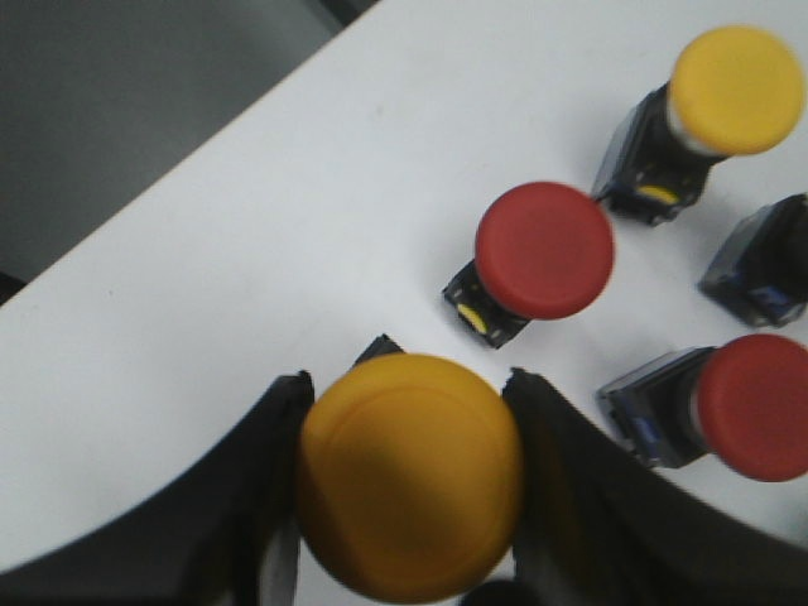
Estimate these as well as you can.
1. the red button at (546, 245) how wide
3.7 centimetres
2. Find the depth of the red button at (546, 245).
16.8 centimetres
